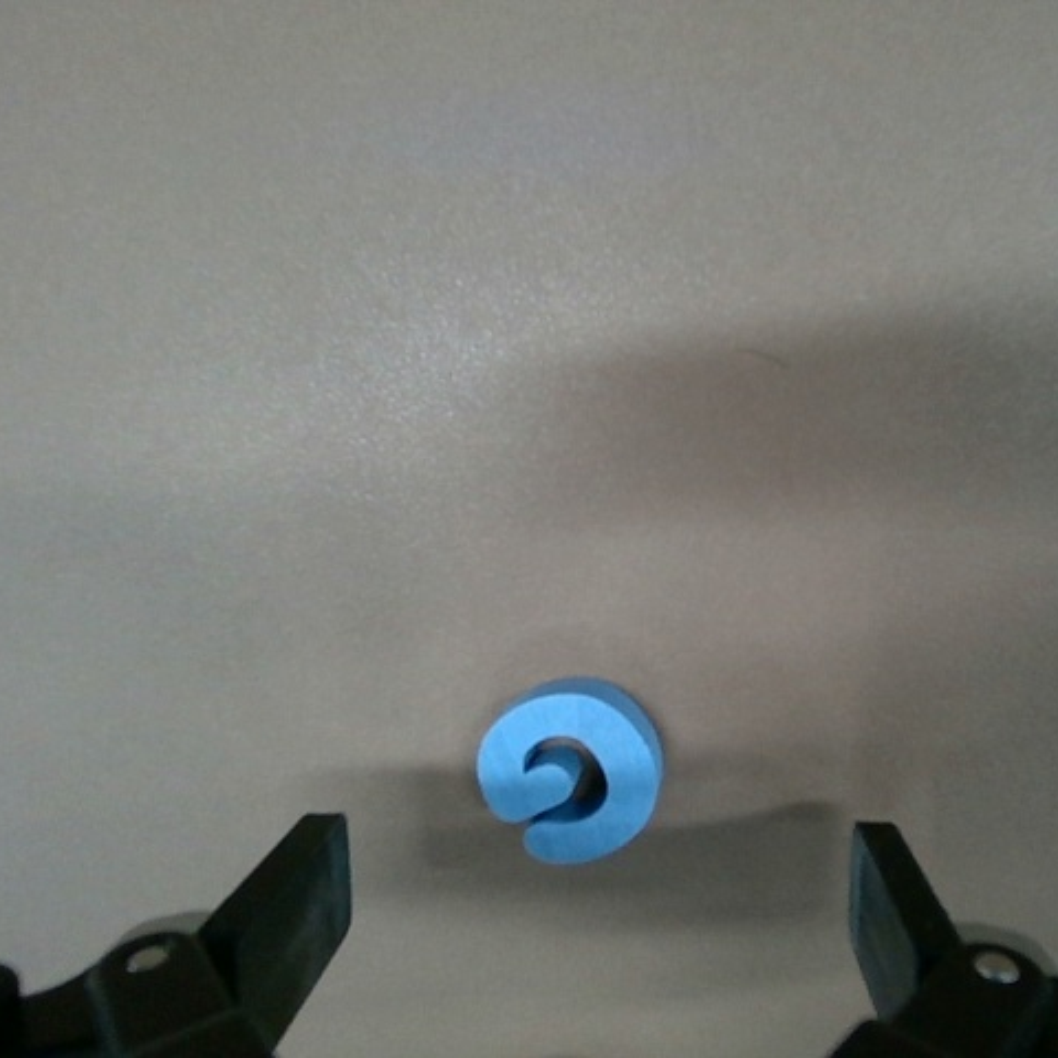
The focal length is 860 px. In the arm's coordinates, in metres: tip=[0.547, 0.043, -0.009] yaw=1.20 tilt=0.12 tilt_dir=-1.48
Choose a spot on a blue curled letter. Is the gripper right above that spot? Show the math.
Blue curled letter: at (569, 770)
Where the gripper would land: (601, 861)
Gap right in the image ≈ -0.003 m
Gap up in the image ≈ 0.022 m
Image right, in the arm's axes = (cos(yaw), sin(yaw)) = (cos(1.20), sin(1.20)) = (0.362, 0.932)
Image up, in the arm's axes = (-sin(yaw), cos(yaw)) = (-0.932, 0.362)
Move = gap right × image right + gap up × image up = -0.003 × (0.362, 0.932) + 0.022 × (-0.932, 0.362) = (-0.022, 0.005) m
Goal = tip + move = (0.547, 0.043) + (-0.022, 0.005) = (0.525, 0.048) m
Distance to move = √((-0.022)² + 0.005²) = 0.023 m
Lined up (within 0.02 m)? 0.023 ≥ 0.02, so no
